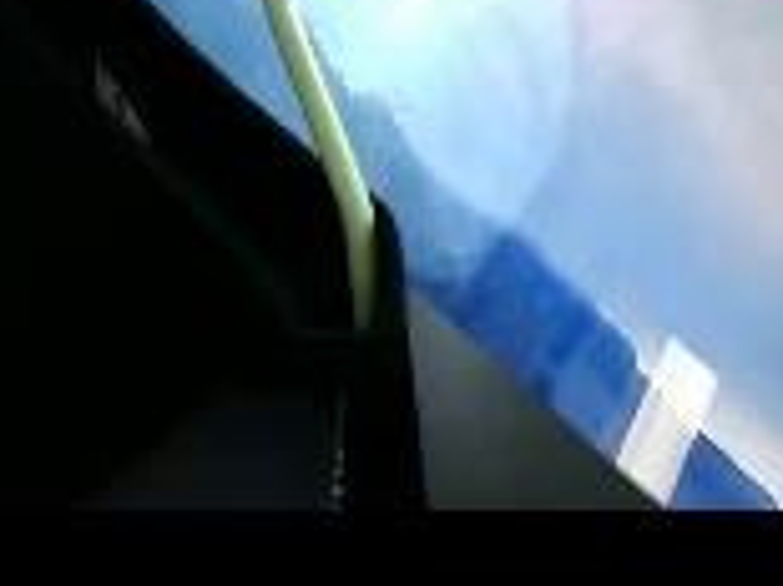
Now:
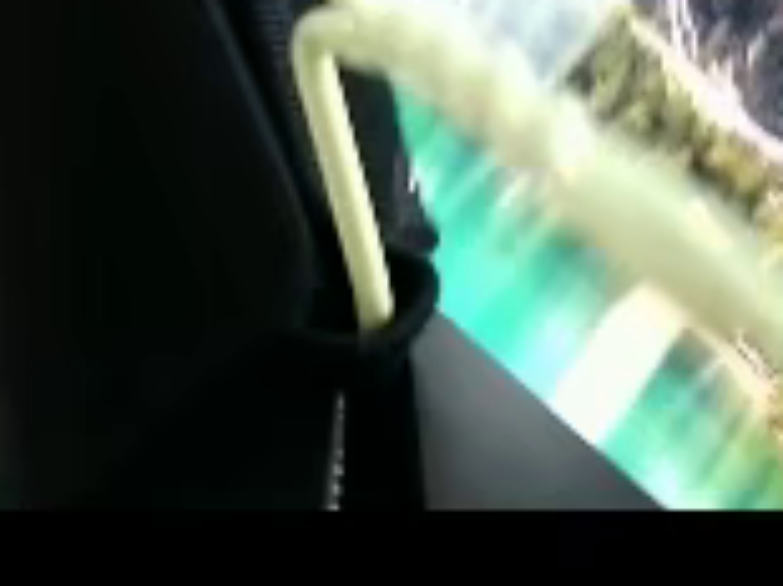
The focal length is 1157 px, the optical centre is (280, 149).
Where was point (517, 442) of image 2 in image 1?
on the gripper
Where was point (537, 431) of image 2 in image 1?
on the gripper
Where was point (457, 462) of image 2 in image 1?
on the gripper
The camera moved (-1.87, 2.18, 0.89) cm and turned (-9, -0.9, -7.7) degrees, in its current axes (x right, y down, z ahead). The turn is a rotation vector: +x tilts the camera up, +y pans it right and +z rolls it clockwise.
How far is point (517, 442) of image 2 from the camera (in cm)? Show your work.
In image 1: it moves with the camera, so can't triangulate
Depth ~ 11.6 cm
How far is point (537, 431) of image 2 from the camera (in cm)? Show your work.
In image 1: it moves with the camera, so can't triangulate
Depth ~ 12.0 cm
